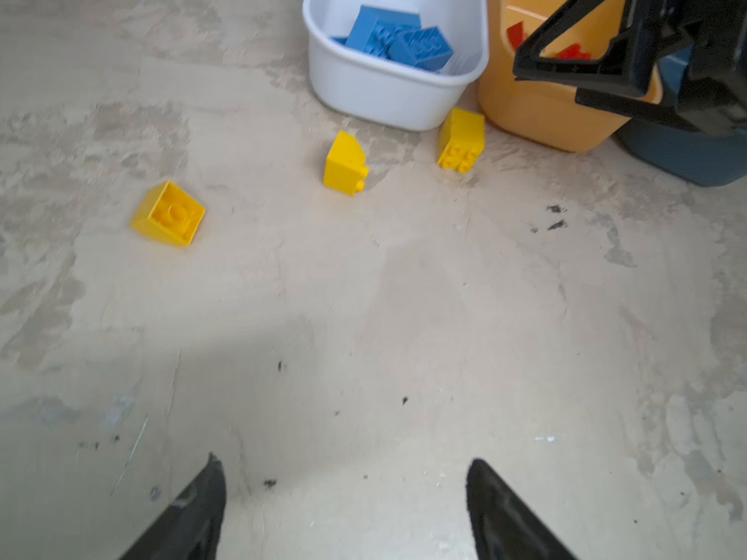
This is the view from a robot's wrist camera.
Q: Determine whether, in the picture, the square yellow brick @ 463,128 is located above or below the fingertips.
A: above
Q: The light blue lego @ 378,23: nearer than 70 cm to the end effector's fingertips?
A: yep
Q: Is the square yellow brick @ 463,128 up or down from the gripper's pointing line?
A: up
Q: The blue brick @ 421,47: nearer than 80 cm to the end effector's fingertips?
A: yep
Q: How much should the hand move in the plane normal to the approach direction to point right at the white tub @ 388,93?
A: right: 4.1 cm, up: 9.8 cm
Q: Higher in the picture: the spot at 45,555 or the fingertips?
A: the fingertips
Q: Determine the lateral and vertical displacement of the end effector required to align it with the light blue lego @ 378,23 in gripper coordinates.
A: right: 3.4 cm, up: 14.9 cm
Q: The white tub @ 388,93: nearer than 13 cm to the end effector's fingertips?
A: nope
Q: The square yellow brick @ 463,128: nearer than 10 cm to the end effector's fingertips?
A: nope
